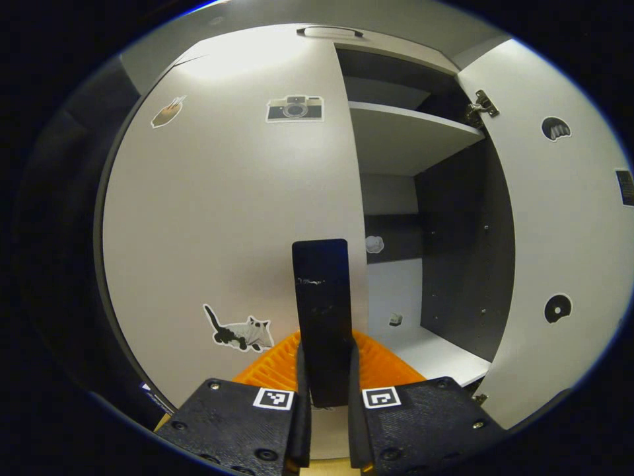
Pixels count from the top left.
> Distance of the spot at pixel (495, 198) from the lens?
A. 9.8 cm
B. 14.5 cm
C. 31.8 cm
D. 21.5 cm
D
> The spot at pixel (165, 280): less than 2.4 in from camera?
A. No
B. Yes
A
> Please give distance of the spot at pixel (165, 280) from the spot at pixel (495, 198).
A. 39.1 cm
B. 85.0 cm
A
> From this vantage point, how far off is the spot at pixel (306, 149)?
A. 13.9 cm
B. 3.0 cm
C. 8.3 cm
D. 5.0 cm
A
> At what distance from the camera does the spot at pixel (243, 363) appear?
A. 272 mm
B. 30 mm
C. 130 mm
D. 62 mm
C
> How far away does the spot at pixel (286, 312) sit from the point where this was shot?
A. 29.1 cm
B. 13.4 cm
B
